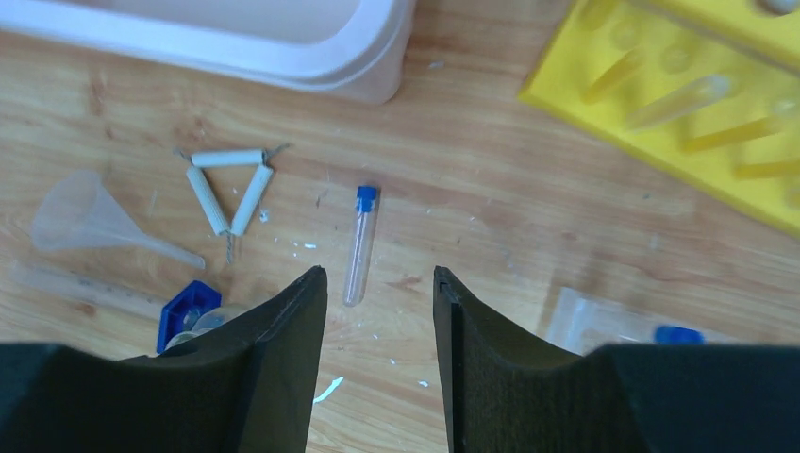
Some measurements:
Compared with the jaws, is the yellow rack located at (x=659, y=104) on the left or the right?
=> To bring the tool in line with the yellow rack located at (x=659, y=104), nudge it right.
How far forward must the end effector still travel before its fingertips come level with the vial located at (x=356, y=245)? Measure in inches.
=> The forward distance from the fingertips along the approach axis to the vial located at (x=356, y=245) is 3.6 inches.
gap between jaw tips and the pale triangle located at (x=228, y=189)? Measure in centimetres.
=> The distance separating the pale triangle located at (x=228, y=189) from the fingertips is 19.6 centimetres.
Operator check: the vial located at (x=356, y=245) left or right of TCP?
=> Relative to the gripper, the vial located at (x=356, y=245) is on the left.
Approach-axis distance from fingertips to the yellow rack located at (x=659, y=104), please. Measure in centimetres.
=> The axial distance from the jaws to the yellow rack located at (x=659, y=104) is 9.3 centimetres.
